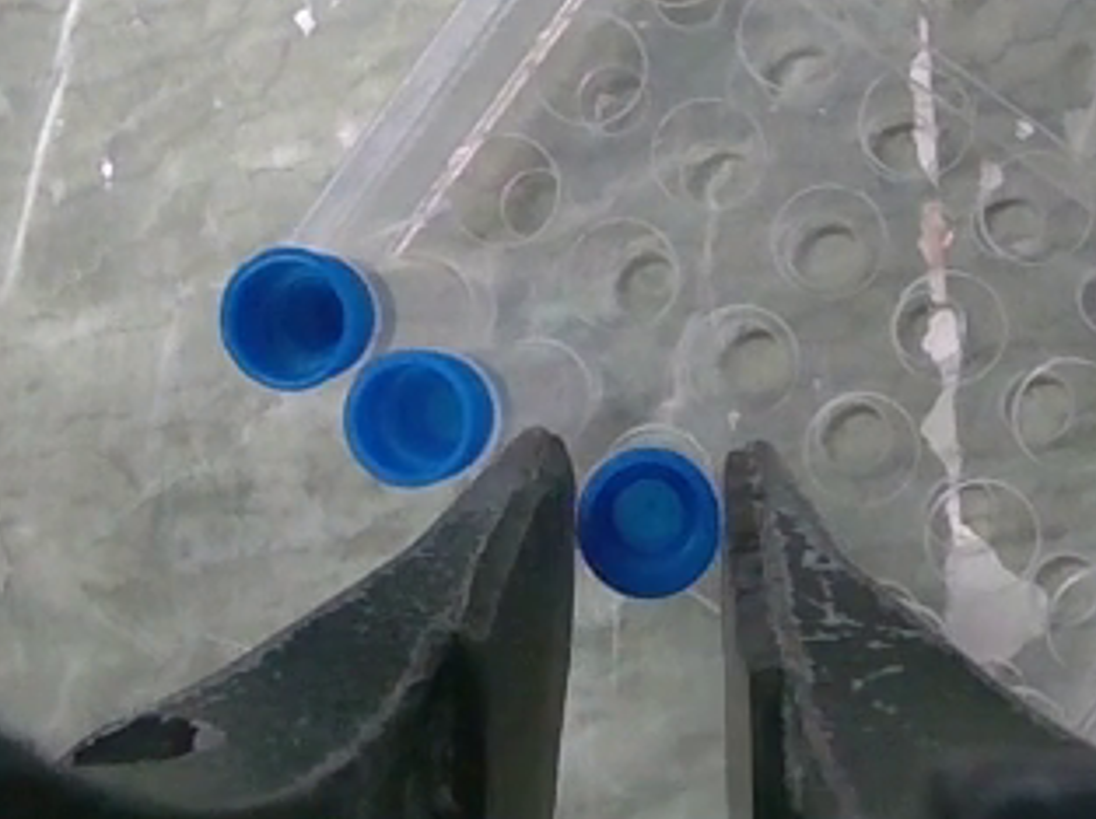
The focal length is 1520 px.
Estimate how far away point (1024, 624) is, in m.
0.223
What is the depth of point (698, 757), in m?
0.225
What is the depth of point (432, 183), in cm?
22.8
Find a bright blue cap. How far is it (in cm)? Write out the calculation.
Location: (295, 302)
Edges: (218, 318), (376, 318)
Apparent size = 376 − 218 = 158 px
Actual size ≈ 1.5 cm
Depth = focal length × actual size / apparent size = 1520 × 1.5 / 158 = 14.4 cm
